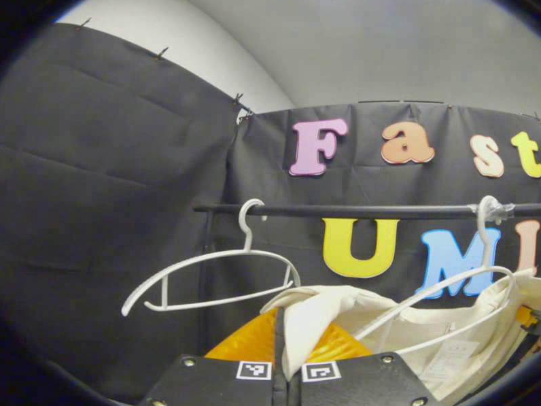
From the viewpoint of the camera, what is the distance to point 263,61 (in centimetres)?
195.3

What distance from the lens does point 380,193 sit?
0.827 meters

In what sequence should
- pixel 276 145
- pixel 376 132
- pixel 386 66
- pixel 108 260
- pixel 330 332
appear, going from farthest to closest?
pixel 386 66, pixel 276 145, pixel 376 132, pixel 108 260, pixel 330 332

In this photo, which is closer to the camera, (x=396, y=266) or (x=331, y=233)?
(x=396, y=266)

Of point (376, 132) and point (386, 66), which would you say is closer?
point (376, 132)

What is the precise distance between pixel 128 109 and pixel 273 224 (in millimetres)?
898

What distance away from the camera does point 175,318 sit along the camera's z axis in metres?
0.791

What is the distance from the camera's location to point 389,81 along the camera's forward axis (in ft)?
6.202

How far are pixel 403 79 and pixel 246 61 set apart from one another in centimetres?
177.4

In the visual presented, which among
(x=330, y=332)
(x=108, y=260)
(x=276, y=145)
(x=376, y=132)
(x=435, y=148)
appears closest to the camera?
(x=330, y=332)

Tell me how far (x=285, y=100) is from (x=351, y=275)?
245.7 cm

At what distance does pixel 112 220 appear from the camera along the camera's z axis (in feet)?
2.209

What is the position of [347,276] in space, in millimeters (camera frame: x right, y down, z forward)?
(304, 336, 783)

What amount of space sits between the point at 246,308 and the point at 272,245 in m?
0.355

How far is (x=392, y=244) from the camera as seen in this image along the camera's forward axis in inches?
28.62

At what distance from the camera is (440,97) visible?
5.827 ft

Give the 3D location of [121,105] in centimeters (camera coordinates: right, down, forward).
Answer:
(-65.8, -47.4, 68.6)

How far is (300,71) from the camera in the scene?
6.770 feet

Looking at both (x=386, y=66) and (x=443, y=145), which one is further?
(x=386, y=66)

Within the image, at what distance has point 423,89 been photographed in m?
1.784

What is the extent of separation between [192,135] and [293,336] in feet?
3.584

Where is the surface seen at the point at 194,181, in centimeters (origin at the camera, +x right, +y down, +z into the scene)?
(-36.6, -11.7, 99.7)

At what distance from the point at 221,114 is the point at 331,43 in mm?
1537
